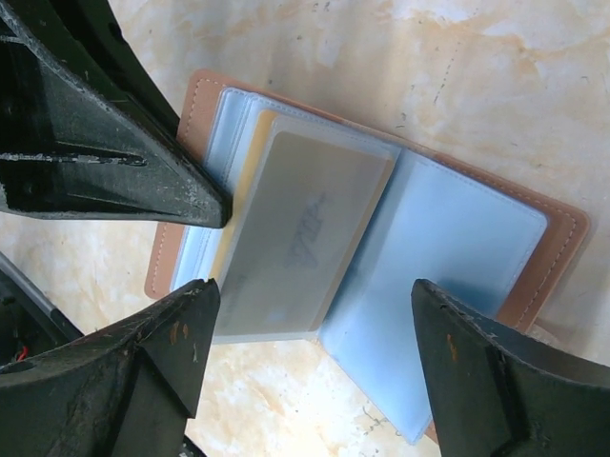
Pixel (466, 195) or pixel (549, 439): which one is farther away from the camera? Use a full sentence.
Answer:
Between pixel (466, 195) and pixel (549, 439), the greater distance from the camera belongs to pixel (466, 195).
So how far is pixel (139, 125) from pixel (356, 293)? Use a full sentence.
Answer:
As the crow flies, pixel (139, 125) to pixel (356, 293) is 10.8 centimetres.
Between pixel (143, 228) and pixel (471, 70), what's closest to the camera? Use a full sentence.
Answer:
Between pixel (471, 70) and pixel (143, 228), the nearer to the camera turns out to be pixel (471, 70).
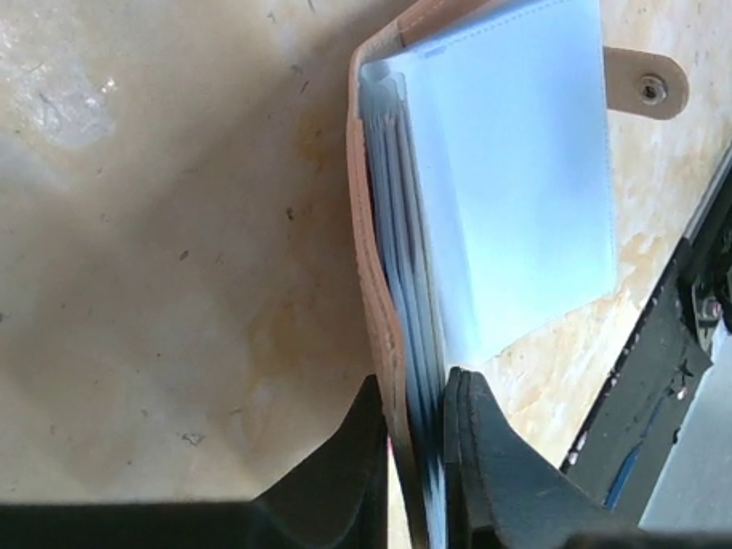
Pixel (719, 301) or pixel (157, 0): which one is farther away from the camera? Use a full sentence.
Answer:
Between pixel (719, 301) and pixel (157, 0), the greater distance from the camera belongs to pixel (719, 301).
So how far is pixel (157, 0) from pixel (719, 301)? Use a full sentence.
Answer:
As the crow flies, pixel (157, 0) to pixel (719, 301) is 38.1 centimetres.
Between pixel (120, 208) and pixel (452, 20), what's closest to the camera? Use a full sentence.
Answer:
Between pixel (452, 20) and pixel (120, 208), the nearer to the camera turns out to be pixel (120, 208).
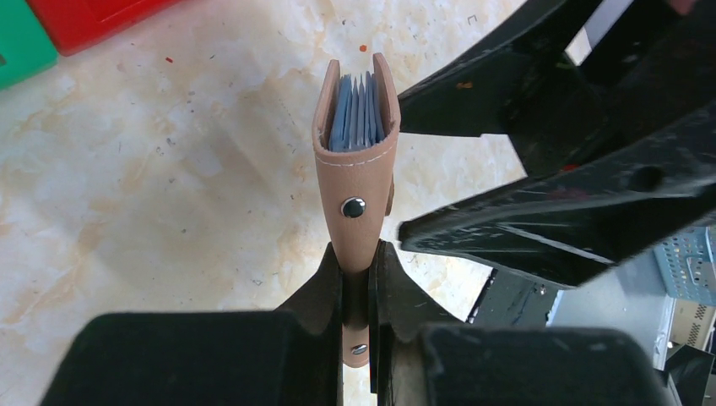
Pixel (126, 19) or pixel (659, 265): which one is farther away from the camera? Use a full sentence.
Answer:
Between pixel (126, 19) and pixel (659, 265), the greater distance from the camera belongs to pixel (659, 265).
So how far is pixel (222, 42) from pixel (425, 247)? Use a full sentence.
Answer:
As the crow flies, pixel (222, 42) to pixel (425, 247) is 15.8 centimetres.
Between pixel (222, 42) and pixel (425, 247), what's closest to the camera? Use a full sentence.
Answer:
Between pixel (425, 247) and pixel (222, 42), the nearer to the camera turns out to be pixel (425, 247).
